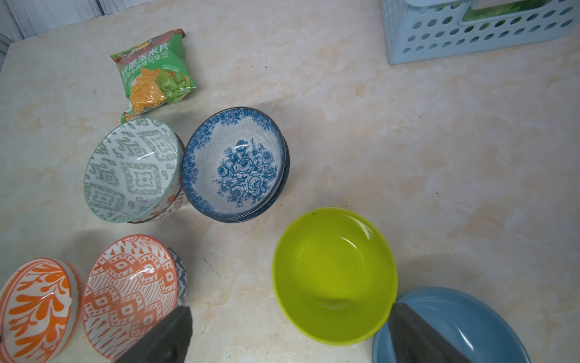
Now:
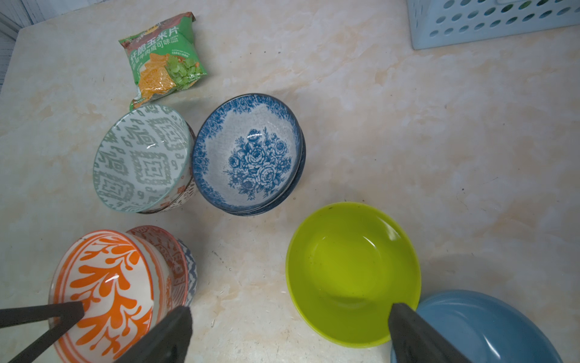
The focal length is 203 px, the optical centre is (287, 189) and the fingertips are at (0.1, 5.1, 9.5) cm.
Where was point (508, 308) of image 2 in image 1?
[479, 304]
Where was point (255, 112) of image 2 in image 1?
[242, 124]
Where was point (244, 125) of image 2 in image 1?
[232, 136]
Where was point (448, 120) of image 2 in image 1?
[422, 130]
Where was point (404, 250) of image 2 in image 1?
[382, 251]
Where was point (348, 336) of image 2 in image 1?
[333, 336]
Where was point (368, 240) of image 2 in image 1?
[351, 243]
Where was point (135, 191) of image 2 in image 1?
[125, 201]
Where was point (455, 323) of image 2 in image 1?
[432, 319]
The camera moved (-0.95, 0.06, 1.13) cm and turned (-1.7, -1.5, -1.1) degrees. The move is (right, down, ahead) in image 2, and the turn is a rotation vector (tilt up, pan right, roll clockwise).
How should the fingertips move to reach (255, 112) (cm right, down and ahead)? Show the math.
Match in image 1: (242, 124)
Lens distortion: small
Corrected for the turn = (242, 124) rotated by (1.7, 1.5, 1.1) degrees = (248, 117)
Disparity in x = 248 - 255 = -7 px, too small to triangulate
Depth by eye ≈ 21.7 cm
Right of the camera ≈ -3.4 cm
Down from the camera ≈ -7.7 cm
Offset = (right, down, depth) - fingertips = (-3.4, -7.7, 21.7) - (0.1, 5.1, 9.5) = (-3.5, -12.8, 12.2) cm
If I closed now, would that point be between the fingertips? no
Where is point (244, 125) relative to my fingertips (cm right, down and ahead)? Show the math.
Match in image 1: (232, 136)
Lens distortion: small
Corrected for the turn = (232, 136) rotated by (1.7, 1.5, 1.1) degrees = (238, 129)
Disparity in x = 238 - 244 = -6 px, too small to triangulate
Depth by eye ≈ 22.8 cm
Right of the camera ≈ -4.8 cm
Down from the camera ≈ -6.7 cm
Offset = (right, down, depth) - fingertips = (-4.8, -6.7, 22.8) - (0.1, 5.1, 9.5) = (-4.9, -11.8, 13.3) cm
If I closed now, would that point be between the fingertips? no
